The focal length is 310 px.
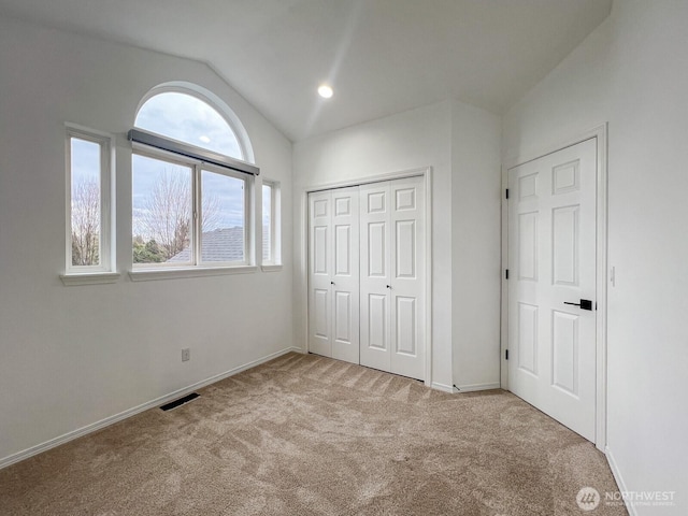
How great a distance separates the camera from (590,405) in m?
2.10

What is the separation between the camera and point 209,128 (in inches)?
123

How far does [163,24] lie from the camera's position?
2.30 m

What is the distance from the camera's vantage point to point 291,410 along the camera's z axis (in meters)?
2.52

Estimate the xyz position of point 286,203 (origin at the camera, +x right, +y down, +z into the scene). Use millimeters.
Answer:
(-716, -676, 3887)

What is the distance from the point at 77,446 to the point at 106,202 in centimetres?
169

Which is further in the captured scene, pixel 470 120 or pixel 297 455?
pixel 470 120

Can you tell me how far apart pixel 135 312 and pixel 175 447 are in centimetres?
108

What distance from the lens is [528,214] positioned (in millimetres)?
2646

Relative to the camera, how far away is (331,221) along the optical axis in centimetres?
367

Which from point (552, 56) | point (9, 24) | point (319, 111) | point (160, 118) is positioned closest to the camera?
point (9, 24)

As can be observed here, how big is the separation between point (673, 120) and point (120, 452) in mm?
3386

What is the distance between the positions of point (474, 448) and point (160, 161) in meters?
3.29

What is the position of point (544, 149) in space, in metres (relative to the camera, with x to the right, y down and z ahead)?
(1.57, -0.85, 2.44)

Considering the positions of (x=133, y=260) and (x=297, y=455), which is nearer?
(x=297, y=455)

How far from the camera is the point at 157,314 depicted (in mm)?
2631

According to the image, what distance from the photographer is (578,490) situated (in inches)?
65.9

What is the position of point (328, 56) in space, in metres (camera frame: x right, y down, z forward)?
(-0.13, -1.73, 2.67)

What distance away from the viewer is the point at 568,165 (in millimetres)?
2281

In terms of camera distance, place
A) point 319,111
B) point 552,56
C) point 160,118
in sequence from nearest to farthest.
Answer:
point 552,56
point 160,118
point 319,111

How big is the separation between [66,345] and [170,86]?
88.9 inches

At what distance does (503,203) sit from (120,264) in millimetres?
3263
